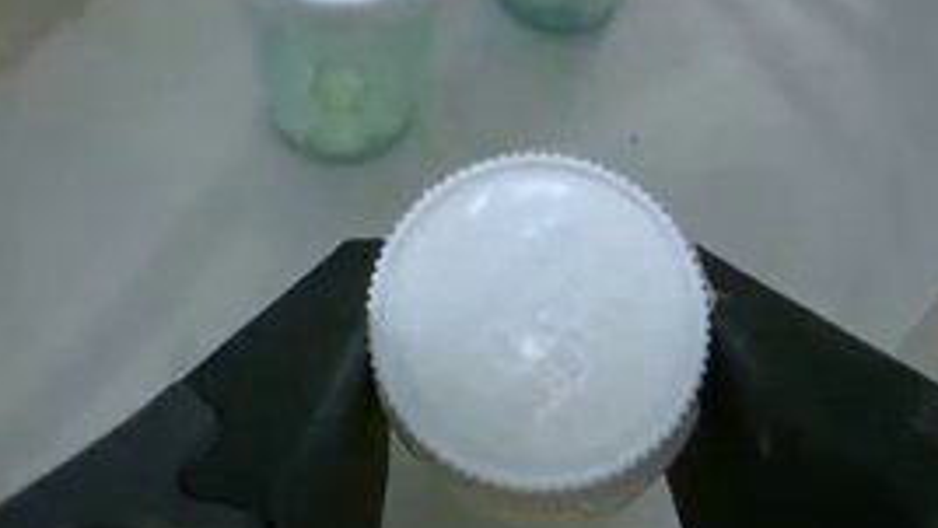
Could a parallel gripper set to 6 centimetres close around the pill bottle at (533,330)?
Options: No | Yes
Yes
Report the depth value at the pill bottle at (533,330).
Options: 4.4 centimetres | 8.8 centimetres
8.8 centimetres
